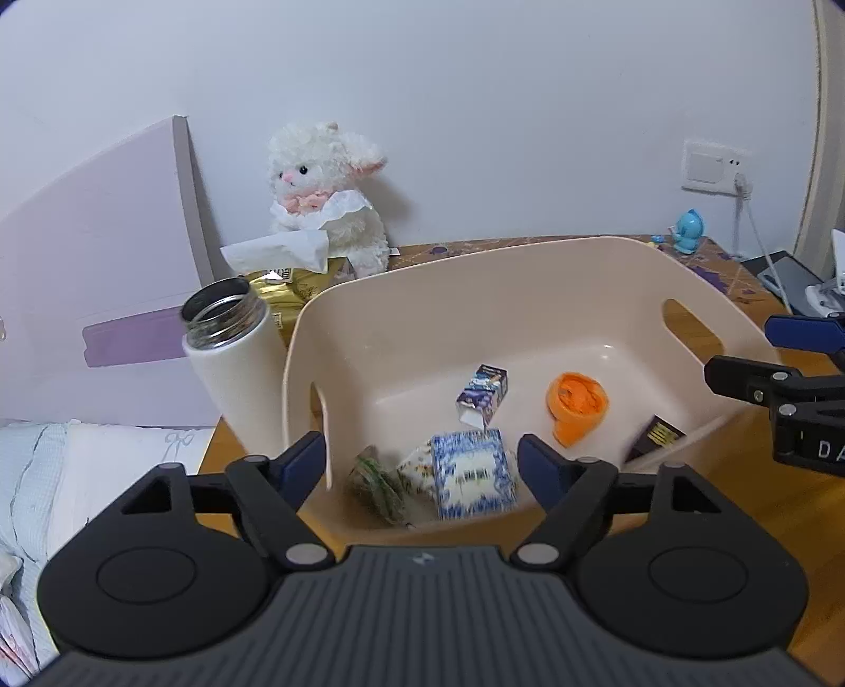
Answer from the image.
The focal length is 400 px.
Does nudging the green packet at (x=378, y=488) on its right side, as the camera sees it, move it farther or closer, relative to the white flask?
closer
To start with the leftmost of the two items in the image, which should the arm pick up, the white flask or the green packet at (x=378, y=488)?
the white flask
